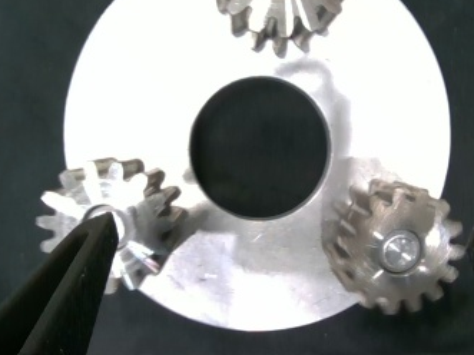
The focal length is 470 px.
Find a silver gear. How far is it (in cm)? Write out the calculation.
Pixel: (109, 185)
Edges: (61, 184), (168, 254)
Apparent size = sqrt((168 - 61)^2 + (254 - 184)^2) = 128 px
Actual size: about 3.7 cm
Depth = focal length * actual size / apparent size = 470 * 3.7 / 128 = 13.6 cm
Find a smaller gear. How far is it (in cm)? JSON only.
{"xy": [285, 16], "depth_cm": 13.8}
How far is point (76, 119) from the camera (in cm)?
16.0
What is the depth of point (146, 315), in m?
0.189
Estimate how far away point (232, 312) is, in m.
0.183
